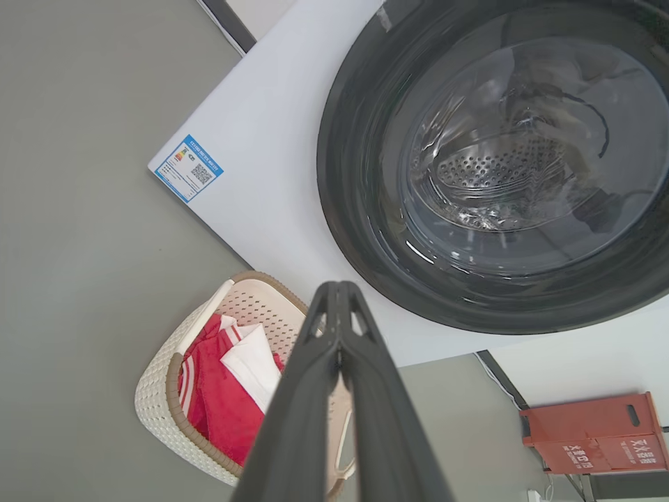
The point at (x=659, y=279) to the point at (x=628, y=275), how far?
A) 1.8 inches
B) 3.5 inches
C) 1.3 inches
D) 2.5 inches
C
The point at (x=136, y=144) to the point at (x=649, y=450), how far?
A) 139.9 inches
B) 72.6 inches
B
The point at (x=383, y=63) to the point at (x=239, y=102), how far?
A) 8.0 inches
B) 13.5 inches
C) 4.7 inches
A
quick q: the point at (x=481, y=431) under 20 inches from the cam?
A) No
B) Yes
A
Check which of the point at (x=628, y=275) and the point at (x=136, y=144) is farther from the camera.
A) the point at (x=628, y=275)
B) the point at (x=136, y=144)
B
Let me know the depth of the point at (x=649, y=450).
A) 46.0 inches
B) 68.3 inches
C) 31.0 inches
A
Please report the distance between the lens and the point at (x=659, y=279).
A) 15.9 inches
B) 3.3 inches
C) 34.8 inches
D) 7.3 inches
A
